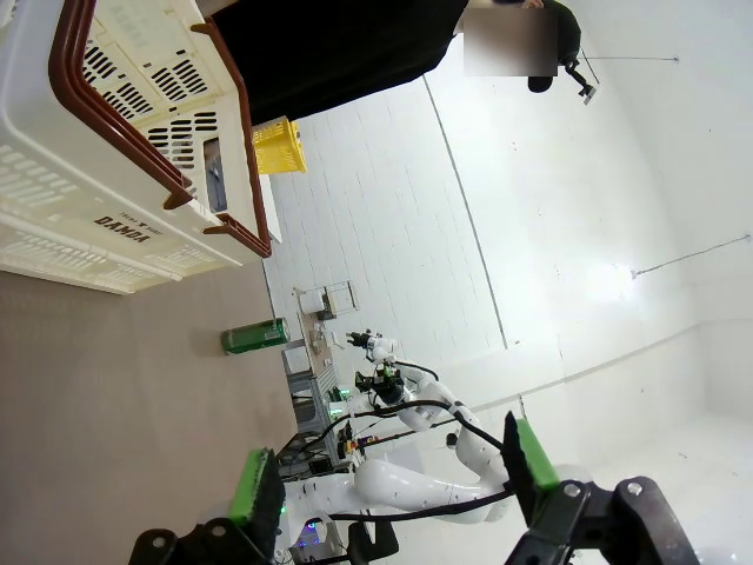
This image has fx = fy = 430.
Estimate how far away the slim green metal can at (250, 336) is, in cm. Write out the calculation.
Physical size ≈ 13.1 cm
Endpoints: (221, 343), (287, 329)
Size in pixels = √((287 − 221)² + (343 − 329)²) = 67 px
Distance = focal length × physical size / size in pixels = 430 × 13.1 / 67 = 84.1 cm
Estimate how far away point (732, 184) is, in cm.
299.3
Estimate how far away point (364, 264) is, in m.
4.328
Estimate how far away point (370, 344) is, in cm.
285.7
